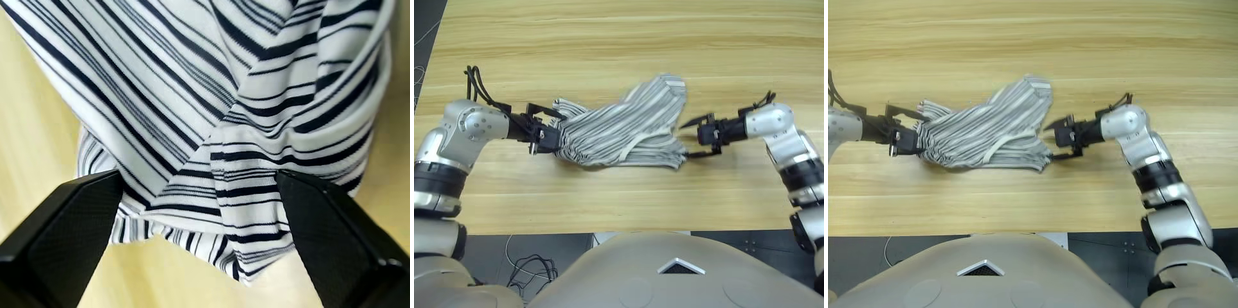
(1) How far away does the T-shirt at [192, 77] sit from the point where this was shot in inches? Just the number.
Solution: 3.6
(2) What distance separates the spot at pixel [193, 172] from the camera in inches? Just the number.
Solution: 3.9
(3) Give the depth of the spot at pixel [262, 262] relative to the camera. Give it in inches. Just the number.
Solution: 3.9
(4) how much further is the spot at pixel [73, 35] than the spot at pixel [297, 29] from the cam
Give it in inches. Just the number.
Solution: 1.0
(5) Estimate the distance between the camera and the spot at pixel [230, 45]. Give it in inches. Just the number.
Solution: 3.2
(6) How far is the spot at pixel [187, 18] from me, looking through this camera in inches? Just the number.
Solution: 3.3
